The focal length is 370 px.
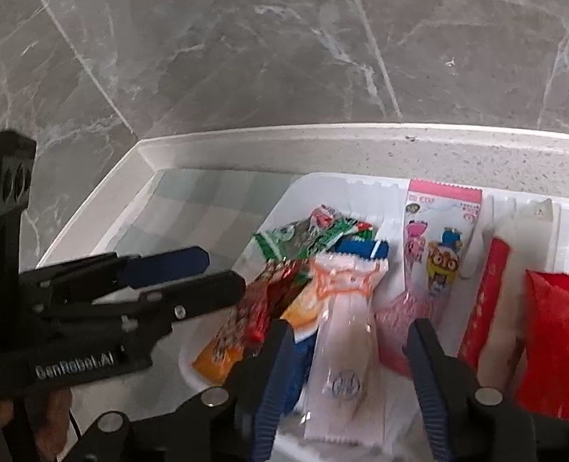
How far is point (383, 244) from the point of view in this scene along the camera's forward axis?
0.737 feet

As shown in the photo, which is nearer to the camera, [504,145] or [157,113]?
[504,145]

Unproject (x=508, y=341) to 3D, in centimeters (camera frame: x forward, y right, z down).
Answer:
(14.6, 10.7, 5.5)

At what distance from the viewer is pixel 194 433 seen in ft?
0.22

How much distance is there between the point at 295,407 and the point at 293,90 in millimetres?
239

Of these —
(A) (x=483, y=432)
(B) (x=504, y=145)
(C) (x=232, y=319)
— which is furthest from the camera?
(C) (x=232, y=319)

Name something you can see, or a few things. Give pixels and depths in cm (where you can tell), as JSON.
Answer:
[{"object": "red bag", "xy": [555, 347], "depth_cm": 11.1}, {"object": "clear wrapper", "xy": [348, 358]}]

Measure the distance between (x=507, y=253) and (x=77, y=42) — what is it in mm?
586

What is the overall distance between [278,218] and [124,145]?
15.41 inches

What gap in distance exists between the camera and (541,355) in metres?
0.12

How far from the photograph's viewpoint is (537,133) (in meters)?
0.18

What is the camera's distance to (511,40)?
5.91 inches

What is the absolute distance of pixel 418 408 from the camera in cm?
17.3

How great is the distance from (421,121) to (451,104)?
30mm

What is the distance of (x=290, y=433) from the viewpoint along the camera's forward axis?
0.573 feet

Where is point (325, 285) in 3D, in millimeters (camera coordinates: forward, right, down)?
(209, 24, 32)

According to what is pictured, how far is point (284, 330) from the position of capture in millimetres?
110
